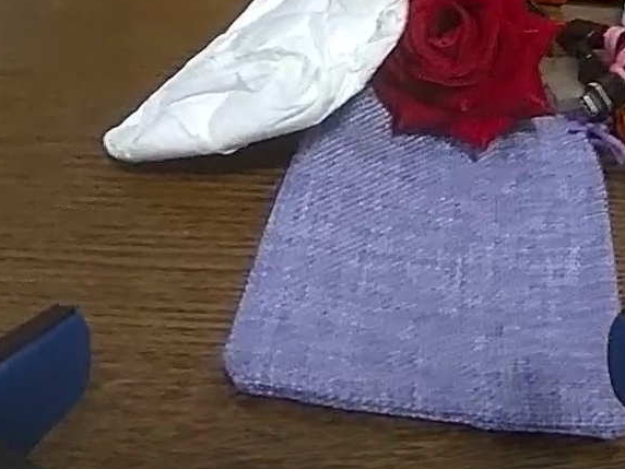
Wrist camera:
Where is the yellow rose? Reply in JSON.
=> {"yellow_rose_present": false, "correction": "the rose is red", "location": "at the top, overlapping the upper edge of the purple cloth item"}
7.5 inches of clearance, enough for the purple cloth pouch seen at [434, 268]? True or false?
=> True.
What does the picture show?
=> A purple woven cloth item, a red artificial-looking rose and a crumpled white item lie on a brown wood-grain surface, with some small clutter at the top right and blue gripper tips at the sides.
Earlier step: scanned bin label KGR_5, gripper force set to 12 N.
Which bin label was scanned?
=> The scanned bin label was KGR_5.
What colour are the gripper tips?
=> The gripper tips are blue.
